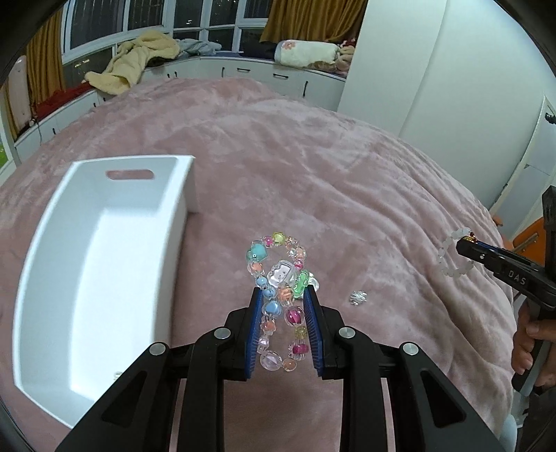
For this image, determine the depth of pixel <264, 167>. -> around 36.8 cm
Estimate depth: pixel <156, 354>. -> around 6.0 cm
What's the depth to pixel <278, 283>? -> around 12.2 cm
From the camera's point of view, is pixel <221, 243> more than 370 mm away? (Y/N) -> N
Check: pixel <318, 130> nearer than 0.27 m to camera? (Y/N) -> N
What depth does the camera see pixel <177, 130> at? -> around 39.9 cm
